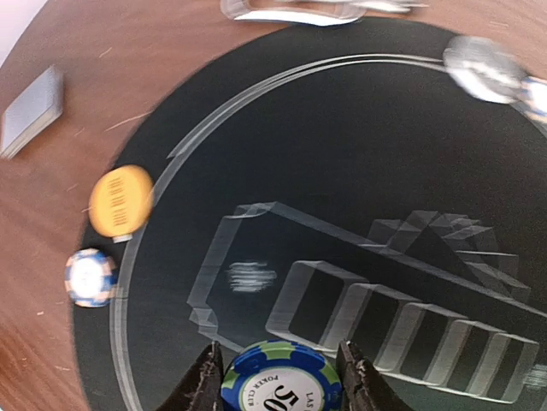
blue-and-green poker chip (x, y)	[282, 386]
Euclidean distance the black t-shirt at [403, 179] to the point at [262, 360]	No black t-shirt in view
